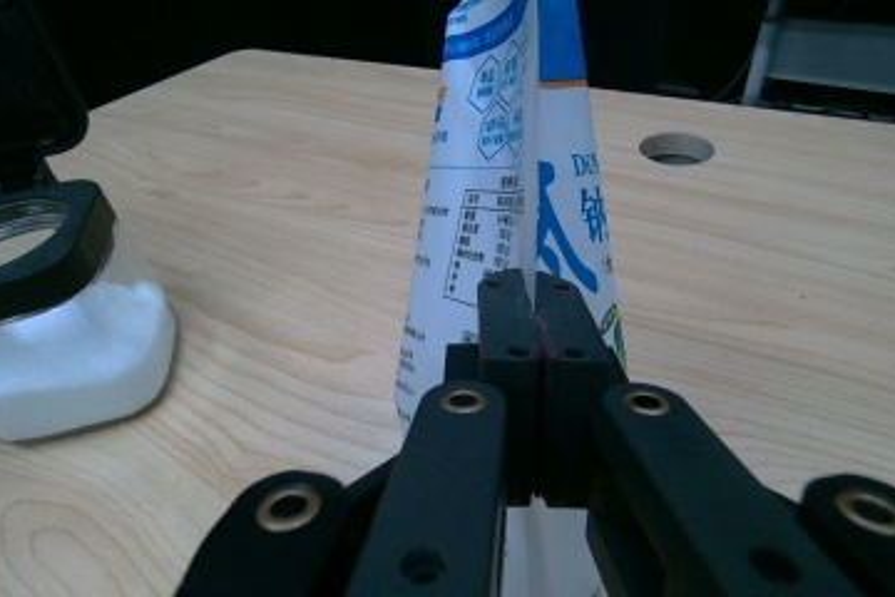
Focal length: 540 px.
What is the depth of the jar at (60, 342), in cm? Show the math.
Physical size ≈ 10.2 cm
Endpoints: (30, 189), (78, 428)
Size in pixels = √((78 - 30)² + (428 - 189)²) = 244 px
Depth = focal length × physical size / size in pixels = 540 × 10.2 / 244 = 22.6 cm
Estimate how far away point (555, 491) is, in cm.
8.2
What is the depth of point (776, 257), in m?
0.276
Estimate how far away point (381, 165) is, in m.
0.392
